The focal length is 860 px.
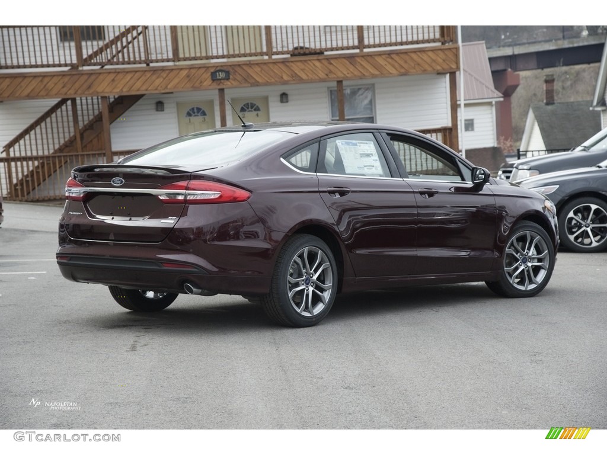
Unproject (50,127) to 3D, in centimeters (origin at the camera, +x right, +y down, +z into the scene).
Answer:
(-694, -275, 2361)

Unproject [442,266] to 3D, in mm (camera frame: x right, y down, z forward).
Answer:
(1191, 338, 7383)

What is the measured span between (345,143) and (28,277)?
4.88 metres

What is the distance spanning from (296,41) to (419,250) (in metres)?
18.8

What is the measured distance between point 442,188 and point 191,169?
2.43 m

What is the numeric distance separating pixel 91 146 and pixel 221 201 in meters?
18.2

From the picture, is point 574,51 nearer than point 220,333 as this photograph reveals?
No

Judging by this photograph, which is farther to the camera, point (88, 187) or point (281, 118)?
point (281, 118)

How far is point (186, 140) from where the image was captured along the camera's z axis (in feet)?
22.8

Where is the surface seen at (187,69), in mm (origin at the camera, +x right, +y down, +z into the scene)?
(-3030, -4146, 22531)

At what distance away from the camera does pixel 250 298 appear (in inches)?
245

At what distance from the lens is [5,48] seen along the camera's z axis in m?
23.1

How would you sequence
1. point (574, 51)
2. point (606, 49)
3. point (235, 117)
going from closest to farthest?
point (235, 117), point (606, 49), point (574, 51)

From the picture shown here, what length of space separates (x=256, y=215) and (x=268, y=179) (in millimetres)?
312

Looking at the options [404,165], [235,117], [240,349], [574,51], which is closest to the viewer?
[240,349]

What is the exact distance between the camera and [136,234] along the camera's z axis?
5945 mm

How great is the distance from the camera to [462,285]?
30.2ft

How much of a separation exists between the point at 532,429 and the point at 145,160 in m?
3.78

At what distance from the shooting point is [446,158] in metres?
7.68

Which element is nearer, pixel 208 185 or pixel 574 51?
pixel 208 185

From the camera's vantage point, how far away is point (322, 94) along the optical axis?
1000 inches

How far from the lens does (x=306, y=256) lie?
20.7ft

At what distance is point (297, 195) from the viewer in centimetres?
625
